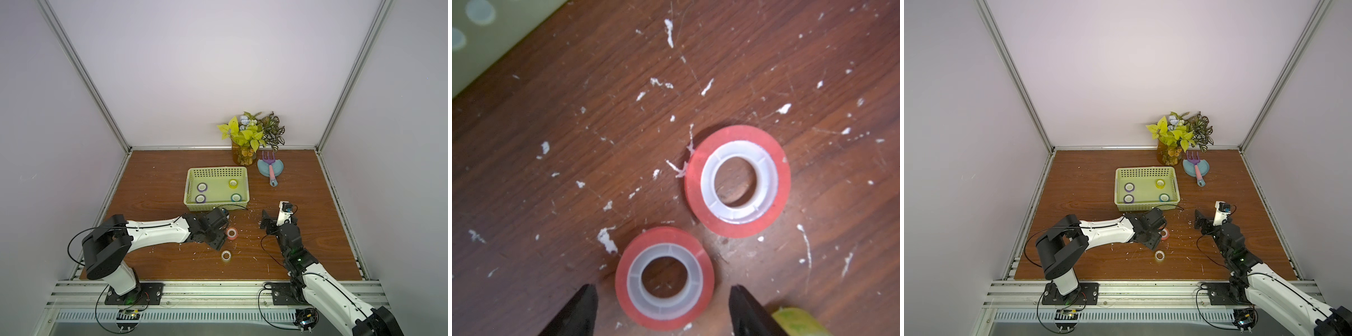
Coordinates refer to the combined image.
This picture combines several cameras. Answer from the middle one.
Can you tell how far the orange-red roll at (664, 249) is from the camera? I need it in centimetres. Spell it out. Ten centimetres
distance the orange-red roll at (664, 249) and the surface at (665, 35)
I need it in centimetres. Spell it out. Ten centimetres
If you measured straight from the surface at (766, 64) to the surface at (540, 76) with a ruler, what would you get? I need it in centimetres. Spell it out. Twelve centimetres
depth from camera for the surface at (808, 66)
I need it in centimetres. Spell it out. Eleven centimetres
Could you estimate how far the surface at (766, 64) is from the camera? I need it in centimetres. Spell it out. Eleven centimetres
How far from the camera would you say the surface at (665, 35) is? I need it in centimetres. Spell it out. Ten centimetres
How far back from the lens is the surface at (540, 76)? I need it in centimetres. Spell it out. Nine centimetres
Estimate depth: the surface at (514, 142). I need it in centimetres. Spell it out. Nine centimetres
